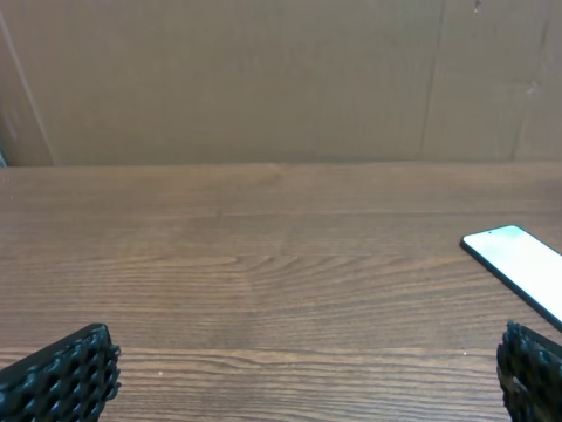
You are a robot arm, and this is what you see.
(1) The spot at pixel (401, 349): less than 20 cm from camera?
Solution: no
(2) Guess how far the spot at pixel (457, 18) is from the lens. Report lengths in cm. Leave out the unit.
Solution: 50.7
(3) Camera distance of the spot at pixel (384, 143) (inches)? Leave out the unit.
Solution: 23.9
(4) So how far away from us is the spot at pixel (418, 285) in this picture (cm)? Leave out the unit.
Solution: 35.5
